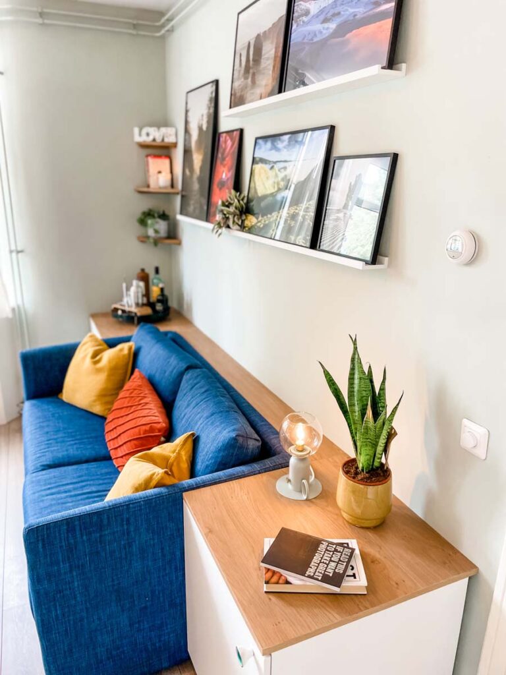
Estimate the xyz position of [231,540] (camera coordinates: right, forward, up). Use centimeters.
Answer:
(-6, 144, -57)

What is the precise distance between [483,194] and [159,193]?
295 centimetres

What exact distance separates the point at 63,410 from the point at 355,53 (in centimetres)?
221

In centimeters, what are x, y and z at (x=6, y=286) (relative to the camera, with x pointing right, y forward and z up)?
(-169, 353, 35)

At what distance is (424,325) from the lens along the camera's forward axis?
1.45m

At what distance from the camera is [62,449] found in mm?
2410

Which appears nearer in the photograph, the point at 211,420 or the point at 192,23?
the point at 211,420

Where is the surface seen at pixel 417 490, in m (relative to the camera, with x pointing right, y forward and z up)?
(0.50, 1.55, -0.46)

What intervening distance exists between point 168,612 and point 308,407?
910 mm

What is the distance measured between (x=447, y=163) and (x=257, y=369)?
4.89 feet

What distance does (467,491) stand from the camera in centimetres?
137

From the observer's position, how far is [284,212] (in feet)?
6.75

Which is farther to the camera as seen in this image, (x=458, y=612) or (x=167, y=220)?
(x=167, y=220)

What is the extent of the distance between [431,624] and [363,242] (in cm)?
108

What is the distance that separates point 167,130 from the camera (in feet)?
11.6

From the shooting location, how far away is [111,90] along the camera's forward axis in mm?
3490

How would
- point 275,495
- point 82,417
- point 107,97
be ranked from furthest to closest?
point 107,97
point 82,417
point 275,495

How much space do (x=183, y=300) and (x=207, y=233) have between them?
0.80m

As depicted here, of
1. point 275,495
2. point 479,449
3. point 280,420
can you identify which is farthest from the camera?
point 280,420

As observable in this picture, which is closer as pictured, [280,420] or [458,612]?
[458,612]

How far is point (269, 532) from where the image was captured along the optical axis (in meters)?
1.47

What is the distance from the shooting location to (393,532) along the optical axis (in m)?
1.49

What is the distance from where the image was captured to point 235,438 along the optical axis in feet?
5.79
